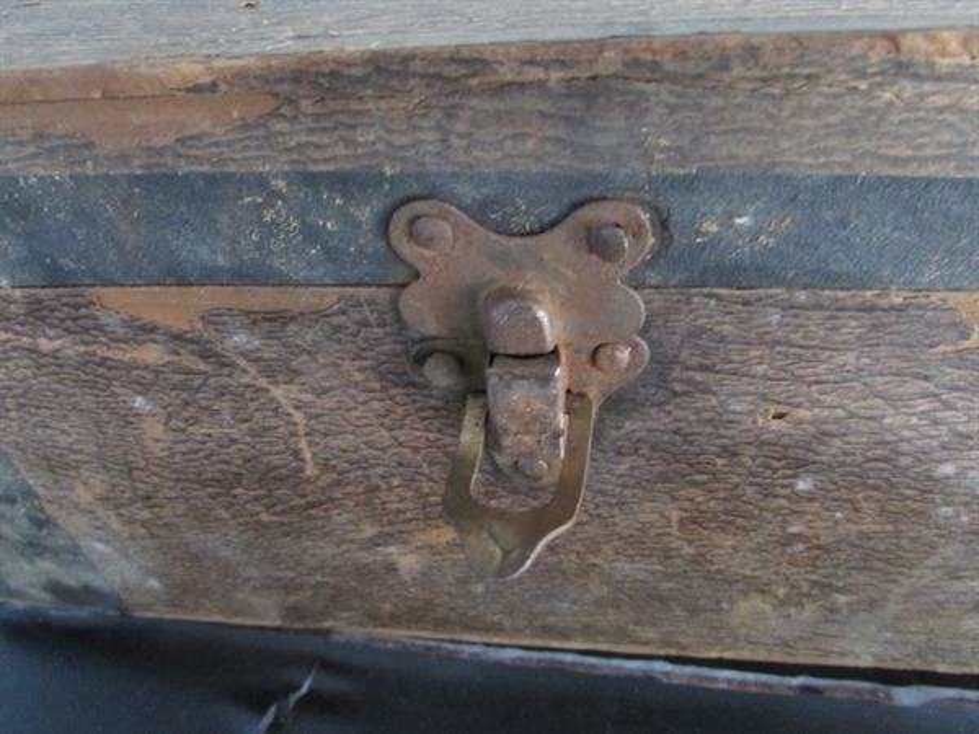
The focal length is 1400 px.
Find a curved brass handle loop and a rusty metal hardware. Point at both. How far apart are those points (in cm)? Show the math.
Curved brass handle loop: pixel (505, 527), depth ≈ 31.5 cm
Rusty metal hardware: pixel (522, 354), depth ≈ 31.1 cm
Difference across the image ≈ 3.9 cm
Depth difference = 31.5 - 31.1 = 0.4 cm
Distance = √(difference across the image² + depth difference²) = √(3.9² + 0.4²) = 3.9 cm
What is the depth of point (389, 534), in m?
0.39
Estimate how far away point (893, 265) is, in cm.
29.6
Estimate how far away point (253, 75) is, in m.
0.29
